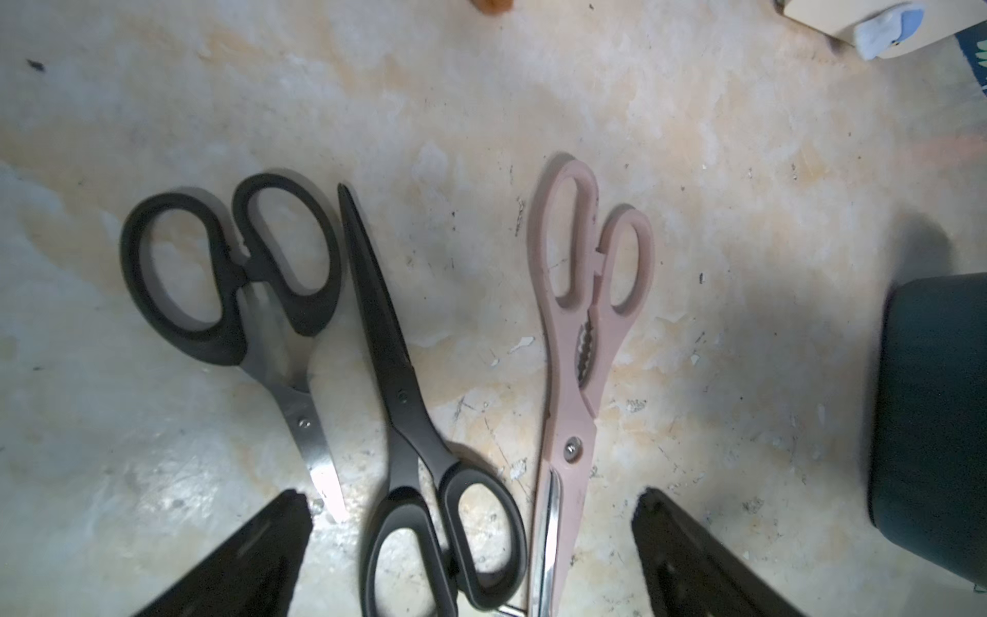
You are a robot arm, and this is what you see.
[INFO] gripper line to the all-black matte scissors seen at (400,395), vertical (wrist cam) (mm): up: 2
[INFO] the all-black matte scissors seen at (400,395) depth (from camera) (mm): 130
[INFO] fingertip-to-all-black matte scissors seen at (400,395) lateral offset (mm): left: 30
